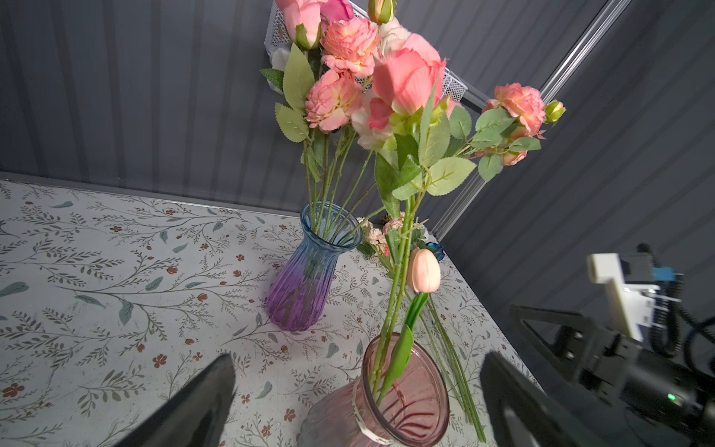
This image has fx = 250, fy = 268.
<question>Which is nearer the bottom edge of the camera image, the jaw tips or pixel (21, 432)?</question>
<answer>Pixel (21, 432)</answer>
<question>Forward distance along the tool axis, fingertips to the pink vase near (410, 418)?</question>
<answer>9.0 cm</answer>
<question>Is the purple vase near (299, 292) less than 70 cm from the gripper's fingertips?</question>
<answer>Yes</answer>
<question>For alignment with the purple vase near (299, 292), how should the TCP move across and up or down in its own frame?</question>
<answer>9.1 cm to the left, 18.8 cm down</answer>
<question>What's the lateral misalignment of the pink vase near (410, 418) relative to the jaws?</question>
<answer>5.8 cm to the right</answer>
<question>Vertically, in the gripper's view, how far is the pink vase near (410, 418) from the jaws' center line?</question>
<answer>20.5 cm down</answer>
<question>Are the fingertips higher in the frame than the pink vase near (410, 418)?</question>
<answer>Yes</answer>
